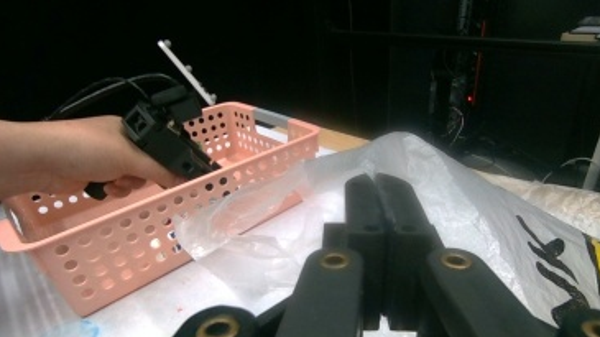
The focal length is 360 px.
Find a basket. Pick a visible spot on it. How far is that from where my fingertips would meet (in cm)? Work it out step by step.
Where the fingertips would meet: pixel (374, 214), depth ~ 11.2 cm
Basket: pixel (101, 245), depth ~ 27.9 cm
Forward = object depth - fingertip depth = 27.9 - 11.2 = 16.7 cm
Right of the fingertips ~ -20.2 cm
Down from the fingertips ~ 3.4 cm
Straight-line distance = sqrt(forward**2 + right**2 + down**2) = sqrt(16.7**2 + (-20.2)**2 + 3.4**2) = 26.4 cm
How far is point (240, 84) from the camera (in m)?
1.345
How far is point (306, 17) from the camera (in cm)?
139.9
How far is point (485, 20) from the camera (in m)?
1.761
